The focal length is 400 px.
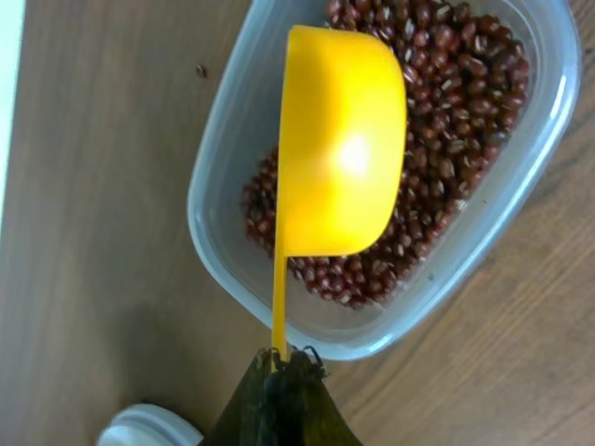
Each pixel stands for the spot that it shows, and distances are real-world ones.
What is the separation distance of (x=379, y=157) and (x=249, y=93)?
9.1cm

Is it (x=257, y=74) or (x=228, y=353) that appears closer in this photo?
(x=257, y=74)

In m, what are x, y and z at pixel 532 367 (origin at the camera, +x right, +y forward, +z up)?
(0.118, 0.203, -0.072)

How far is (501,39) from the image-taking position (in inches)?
5.56

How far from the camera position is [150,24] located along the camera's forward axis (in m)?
0.283

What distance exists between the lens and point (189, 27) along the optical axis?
0.266m

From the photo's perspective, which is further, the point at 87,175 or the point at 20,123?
the point at 20,123

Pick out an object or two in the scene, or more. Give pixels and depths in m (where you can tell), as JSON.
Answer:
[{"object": "clear tub", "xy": [224, 268]}, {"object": "yellow scoop", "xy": [342, 136], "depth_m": 0.103}, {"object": "beans", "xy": [453, 124], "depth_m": 0.160}]

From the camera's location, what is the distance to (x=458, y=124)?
6.21 inches

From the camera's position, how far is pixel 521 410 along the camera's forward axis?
21.1 cm

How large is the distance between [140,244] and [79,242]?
0.090 m

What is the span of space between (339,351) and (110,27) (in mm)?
292

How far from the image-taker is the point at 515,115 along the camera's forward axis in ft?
0.481

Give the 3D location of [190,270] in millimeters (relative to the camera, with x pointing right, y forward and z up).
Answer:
(-84, 311, -37)

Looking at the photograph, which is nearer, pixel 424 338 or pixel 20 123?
pixel 424 338

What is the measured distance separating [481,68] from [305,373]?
0.417ft

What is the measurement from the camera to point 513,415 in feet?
0.699

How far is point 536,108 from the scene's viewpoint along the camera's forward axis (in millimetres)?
122
